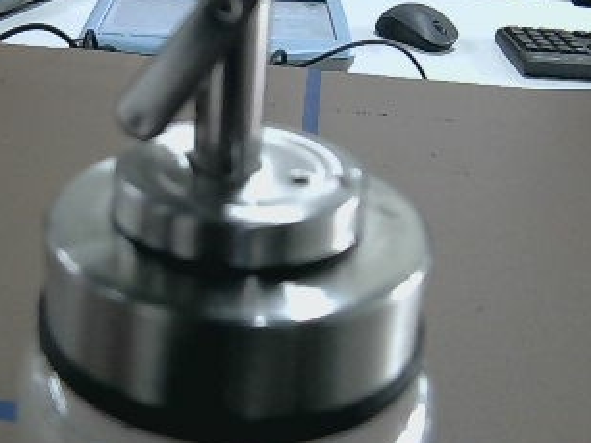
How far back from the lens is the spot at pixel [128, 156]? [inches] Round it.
I'd say 4 in.
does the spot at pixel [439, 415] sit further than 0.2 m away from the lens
yep
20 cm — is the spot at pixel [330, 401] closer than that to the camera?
yep
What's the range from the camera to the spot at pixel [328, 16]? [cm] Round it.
Looks like 106 cm.
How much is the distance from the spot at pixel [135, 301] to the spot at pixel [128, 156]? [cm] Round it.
roughly 2 cm
